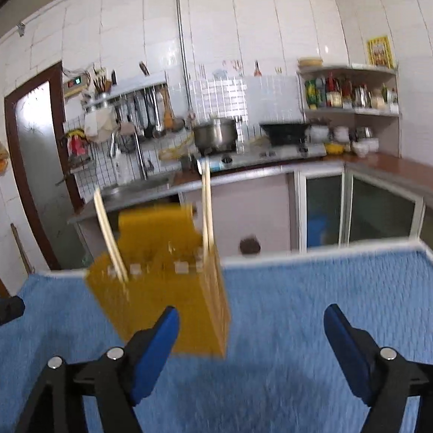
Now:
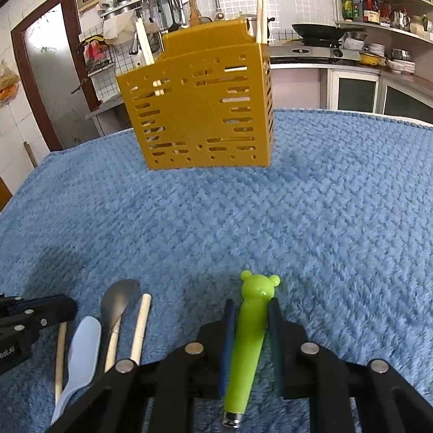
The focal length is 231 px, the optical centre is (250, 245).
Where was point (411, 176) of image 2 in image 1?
hidden
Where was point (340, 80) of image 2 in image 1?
[307, 181]
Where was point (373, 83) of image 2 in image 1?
[339, 178]
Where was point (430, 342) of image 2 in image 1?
out of view
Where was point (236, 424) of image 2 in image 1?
out of view
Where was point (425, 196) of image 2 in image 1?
hidden
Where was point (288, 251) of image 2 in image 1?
out of view
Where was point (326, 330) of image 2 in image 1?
out of view
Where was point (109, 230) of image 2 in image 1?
hidden
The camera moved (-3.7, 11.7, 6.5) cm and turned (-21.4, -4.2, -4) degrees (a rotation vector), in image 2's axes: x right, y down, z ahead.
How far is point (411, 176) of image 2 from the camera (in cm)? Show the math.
Match in image 1: hidden, so can't triangulate
Depth by eye ≈ 20.9 cm
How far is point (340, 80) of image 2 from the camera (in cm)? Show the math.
Match in image 1: (307, 181)
Lens distortion: too large to triangulate
Depth by eye ≈ 87.9 cm
